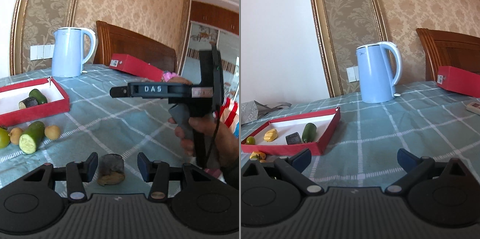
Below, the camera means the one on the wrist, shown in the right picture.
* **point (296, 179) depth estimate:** 6 centimetres.
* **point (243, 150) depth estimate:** 31 centimetres.
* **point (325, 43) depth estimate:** 69 centimetres.
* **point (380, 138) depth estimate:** 30 centimetres.
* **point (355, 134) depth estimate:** 33 centimetres.
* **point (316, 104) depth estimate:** 68 centimetres.
